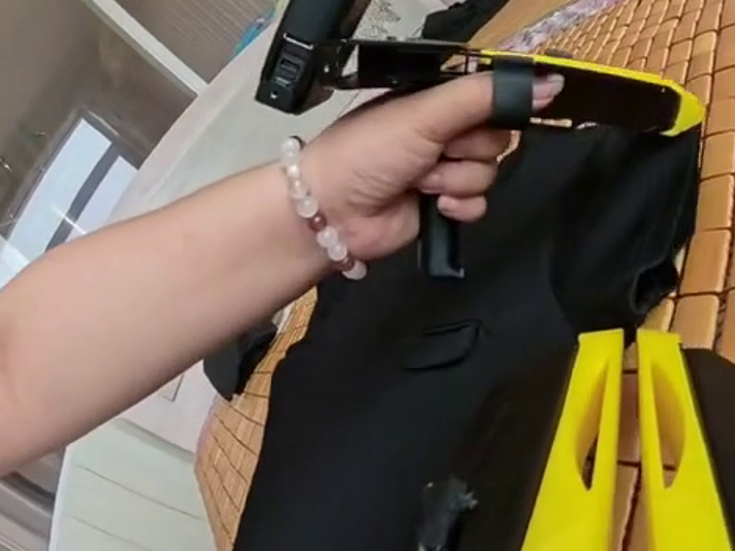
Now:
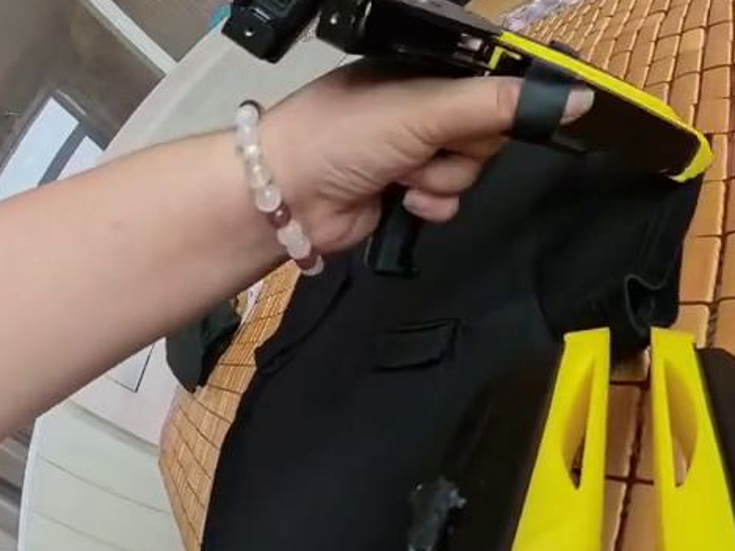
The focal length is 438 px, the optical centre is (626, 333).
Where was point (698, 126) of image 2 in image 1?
[707, 121]
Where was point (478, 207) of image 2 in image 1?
[505, 206]
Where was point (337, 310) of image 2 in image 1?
[368, 315]
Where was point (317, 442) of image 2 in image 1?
[347, 439]
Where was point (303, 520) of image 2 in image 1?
[331, 514]
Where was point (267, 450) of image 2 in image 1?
[299, 449]
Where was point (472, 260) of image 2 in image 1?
[495, 262]
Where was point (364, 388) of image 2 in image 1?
[392, 387]
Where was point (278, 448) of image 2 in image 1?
[309, 447]
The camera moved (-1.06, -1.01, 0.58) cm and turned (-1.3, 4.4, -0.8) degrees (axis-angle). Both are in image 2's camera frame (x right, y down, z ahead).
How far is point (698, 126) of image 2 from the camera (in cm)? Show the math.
Match in image 1: (707, 121)
Lens distortion: too large to triangulate
Depth ≈ 28.2 cm
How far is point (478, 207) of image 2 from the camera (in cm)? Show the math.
Match in image 1: (505, 206)
Lens distortion: too large to triangulate
Depth ≈ 35.7 cm
